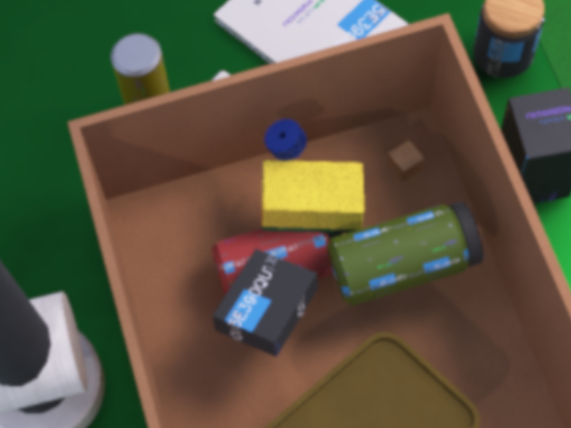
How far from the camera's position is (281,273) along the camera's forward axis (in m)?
1.25

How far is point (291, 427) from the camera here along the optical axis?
1.19 meters

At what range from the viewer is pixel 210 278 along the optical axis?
4.457 feet

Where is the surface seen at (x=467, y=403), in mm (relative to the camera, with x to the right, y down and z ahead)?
(174, 182, 1229)

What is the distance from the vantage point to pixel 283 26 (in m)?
1.48

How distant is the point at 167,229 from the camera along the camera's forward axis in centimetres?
138.5

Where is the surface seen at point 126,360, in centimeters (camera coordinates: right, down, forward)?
(-16.8, 15.5, 132.4)

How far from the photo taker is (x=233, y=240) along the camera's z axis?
1.31 m

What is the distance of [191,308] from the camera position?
134.4 centimetres

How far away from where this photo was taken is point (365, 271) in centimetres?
124.3

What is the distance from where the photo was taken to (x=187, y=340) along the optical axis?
132.9 cm
